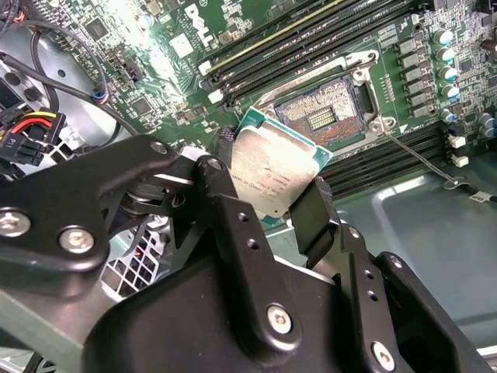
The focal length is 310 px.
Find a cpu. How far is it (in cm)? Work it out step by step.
Position in the image: (273, 173)
Edges: (232, 142), (304, 189)
Size in pixels = √((304 - 232)² + (189 - 142)²) = 86 px
Real size ≈ 4.4 cm
Depth = focal length · real size / size in pixels = 310 · 4.4 / 86 = 15.9 cm
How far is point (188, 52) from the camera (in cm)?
21.6
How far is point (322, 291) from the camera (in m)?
0.09
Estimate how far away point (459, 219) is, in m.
0.23
